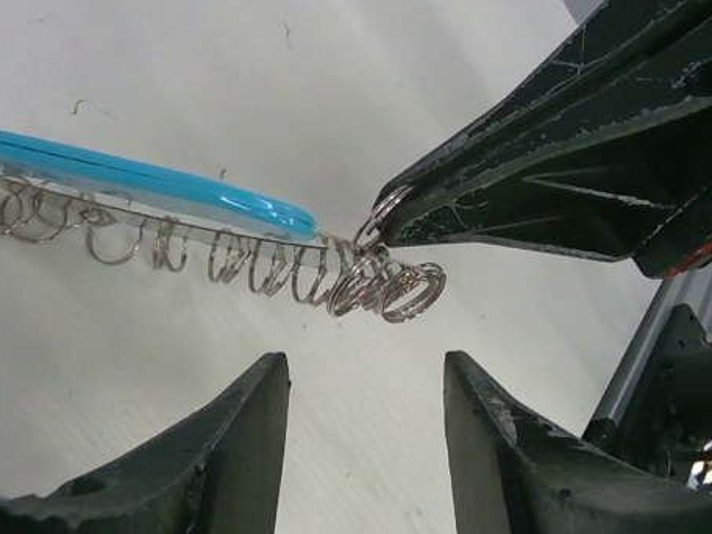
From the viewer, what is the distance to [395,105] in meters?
0.39

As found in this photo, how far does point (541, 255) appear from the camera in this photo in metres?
0.43

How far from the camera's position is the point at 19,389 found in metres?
0.21

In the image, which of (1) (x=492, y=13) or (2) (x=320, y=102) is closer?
(2) (x=320, y=102)

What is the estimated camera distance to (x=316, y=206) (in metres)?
0.32

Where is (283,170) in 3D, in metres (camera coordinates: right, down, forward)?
(-0.037, -0.049, 0.315)

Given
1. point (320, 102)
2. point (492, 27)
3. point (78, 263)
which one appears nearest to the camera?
point (78, 263)

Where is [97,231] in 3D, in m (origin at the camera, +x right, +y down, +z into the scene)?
(-0.103, -0.014, 0.246)

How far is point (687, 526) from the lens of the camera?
39 mm

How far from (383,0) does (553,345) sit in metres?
0.26

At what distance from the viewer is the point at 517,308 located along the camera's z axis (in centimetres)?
39.0

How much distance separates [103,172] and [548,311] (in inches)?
13.60

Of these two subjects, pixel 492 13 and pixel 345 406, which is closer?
pixel 345 406

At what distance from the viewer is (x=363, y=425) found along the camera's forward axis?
0.950 feet

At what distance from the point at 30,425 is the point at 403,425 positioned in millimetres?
167

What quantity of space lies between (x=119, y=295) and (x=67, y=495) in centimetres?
18.5

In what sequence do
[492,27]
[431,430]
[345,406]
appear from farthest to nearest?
[492,27] > [431,430] > [345,406]

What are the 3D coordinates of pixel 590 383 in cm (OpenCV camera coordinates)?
(16.1, 8.0, 41.1)

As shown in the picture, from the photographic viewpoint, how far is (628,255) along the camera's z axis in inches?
7.11

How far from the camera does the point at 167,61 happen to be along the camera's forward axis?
0.30 m

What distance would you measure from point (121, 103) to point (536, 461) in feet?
0.82

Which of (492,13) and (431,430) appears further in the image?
(492,13)

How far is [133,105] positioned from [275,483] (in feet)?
0.69
